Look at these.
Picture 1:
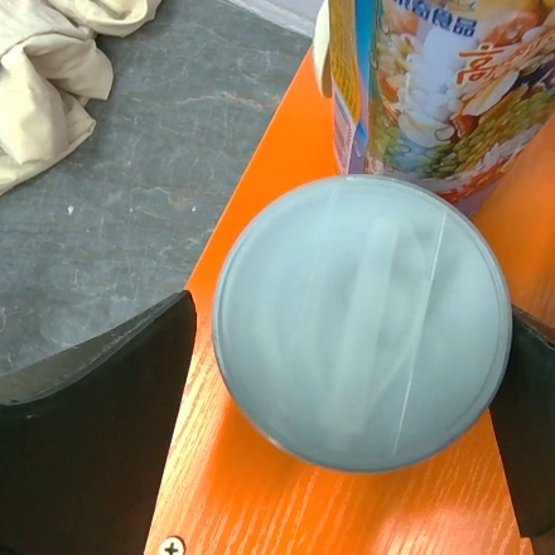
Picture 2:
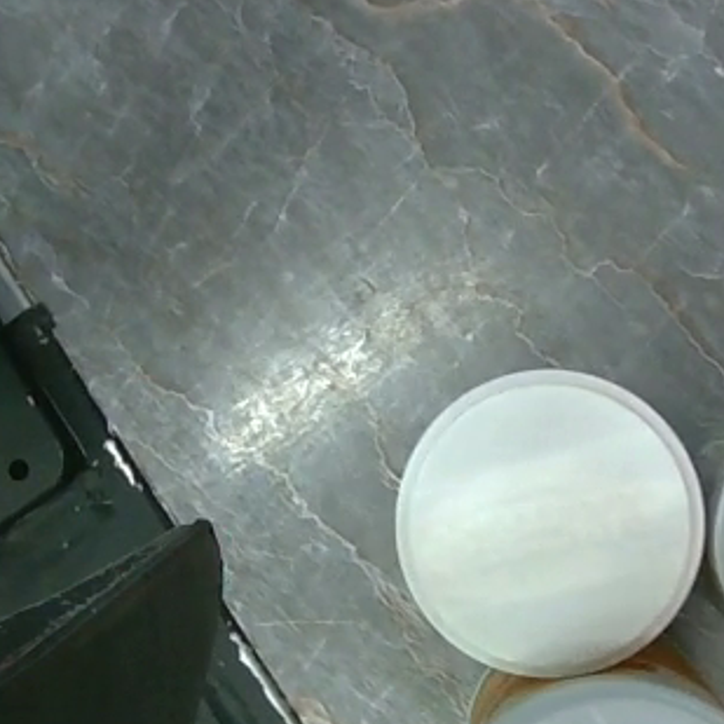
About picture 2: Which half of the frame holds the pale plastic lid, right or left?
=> Right
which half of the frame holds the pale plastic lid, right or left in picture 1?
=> Right
